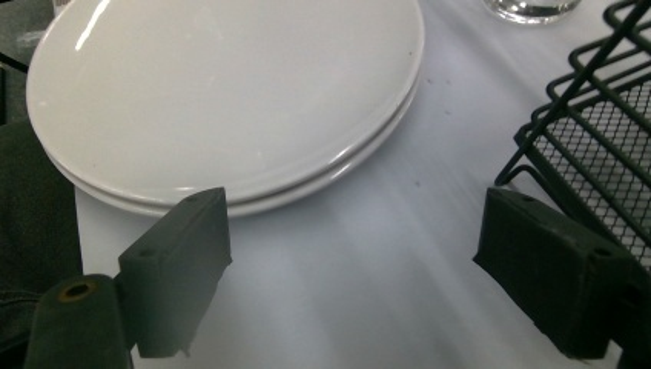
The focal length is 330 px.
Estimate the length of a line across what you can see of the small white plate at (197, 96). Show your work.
Actual size ≈ 17.2 cm
Opposite edges: (28, 103), (399, 103)
Apparent size = 399 - 28 = 371 px
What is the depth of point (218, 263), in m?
0.078
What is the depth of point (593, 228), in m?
0.101
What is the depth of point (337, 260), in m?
0.137
